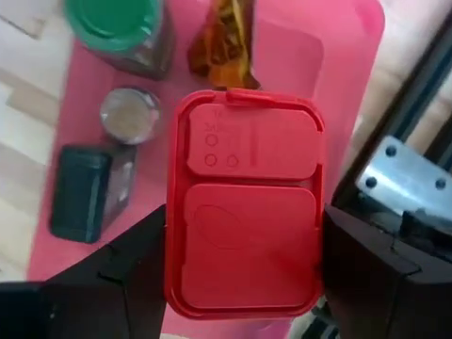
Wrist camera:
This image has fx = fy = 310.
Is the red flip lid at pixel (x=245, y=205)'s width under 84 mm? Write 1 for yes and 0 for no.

1

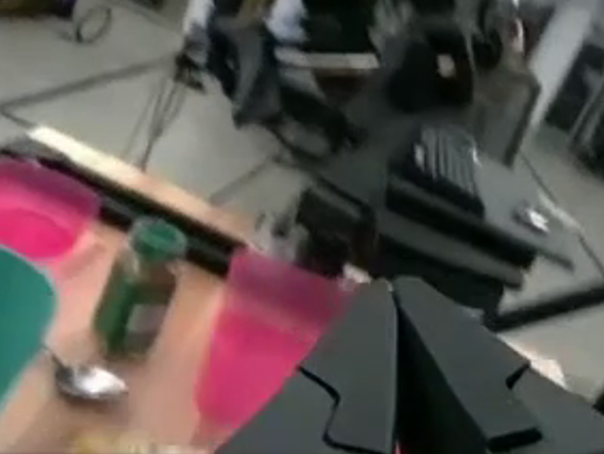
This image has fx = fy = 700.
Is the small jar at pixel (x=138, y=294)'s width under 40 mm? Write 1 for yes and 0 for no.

0

